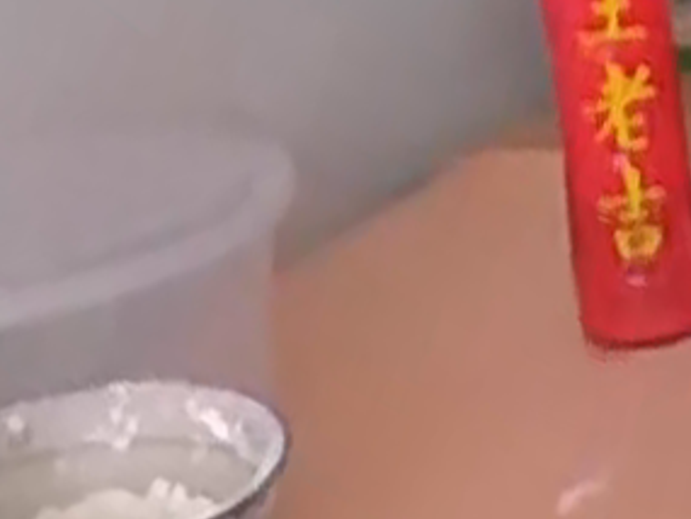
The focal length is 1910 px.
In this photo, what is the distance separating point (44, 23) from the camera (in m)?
0.94

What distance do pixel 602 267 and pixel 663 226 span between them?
0.04 m

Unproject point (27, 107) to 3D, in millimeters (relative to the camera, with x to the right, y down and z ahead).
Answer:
(-148, -71, 928)

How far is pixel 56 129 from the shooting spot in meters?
0.93

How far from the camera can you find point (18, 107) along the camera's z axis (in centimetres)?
92.7

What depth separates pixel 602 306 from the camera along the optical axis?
34.47 inches

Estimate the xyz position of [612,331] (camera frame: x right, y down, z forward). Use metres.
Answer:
(0.122, 0.033, 0.871)

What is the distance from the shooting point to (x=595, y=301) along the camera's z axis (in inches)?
34.63

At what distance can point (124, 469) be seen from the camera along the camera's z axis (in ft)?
2.37

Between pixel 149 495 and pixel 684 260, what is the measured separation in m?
0.28

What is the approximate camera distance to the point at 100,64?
3.068 feet

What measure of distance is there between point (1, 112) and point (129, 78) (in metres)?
0.06

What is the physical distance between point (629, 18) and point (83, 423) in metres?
0.29

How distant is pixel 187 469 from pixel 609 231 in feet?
0.81

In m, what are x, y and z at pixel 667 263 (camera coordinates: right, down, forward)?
(0.144, 0.001, 0.848)

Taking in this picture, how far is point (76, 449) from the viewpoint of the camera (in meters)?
0.73

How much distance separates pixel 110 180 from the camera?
0.93 meters
